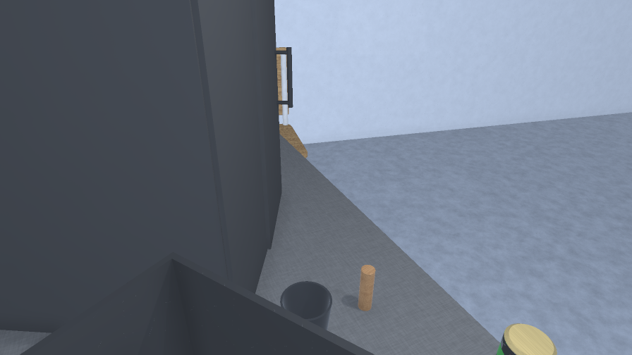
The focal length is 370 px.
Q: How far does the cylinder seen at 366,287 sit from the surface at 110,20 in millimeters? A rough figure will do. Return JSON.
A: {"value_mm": 491}
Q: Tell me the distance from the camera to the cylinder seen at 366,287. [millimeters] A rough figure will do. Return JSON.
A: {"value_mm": 591}
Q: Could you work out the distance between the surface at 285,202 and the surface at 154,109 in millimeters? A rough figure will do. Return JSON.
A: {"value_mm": 554}
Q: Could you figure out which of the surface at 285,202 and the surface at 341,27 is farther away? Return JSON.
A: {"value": "surface at 341,27"}
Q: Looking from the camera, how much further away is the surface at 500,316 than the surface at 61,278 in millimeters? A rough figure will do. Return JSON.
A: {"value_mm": 902}
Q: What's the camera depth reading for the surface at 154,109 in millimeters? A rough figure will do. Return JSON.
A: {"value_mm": 389}
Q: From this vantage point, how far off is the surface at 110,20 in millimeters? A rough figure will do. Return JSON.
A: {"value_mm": 350}
